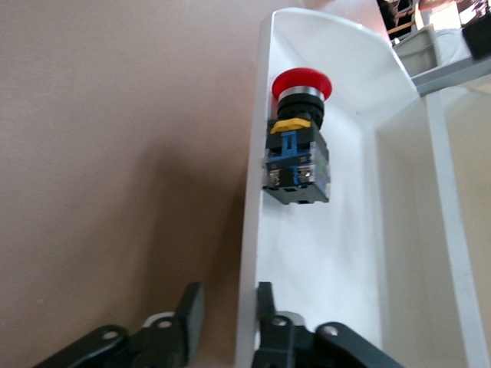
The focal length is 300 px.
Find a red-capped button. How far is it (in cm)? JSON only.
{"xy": [295, 77], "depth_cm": 19.3}
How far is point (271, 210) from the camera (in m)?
0.196
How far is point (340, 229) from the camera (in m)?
0.244
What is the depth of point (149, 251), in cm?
26.7
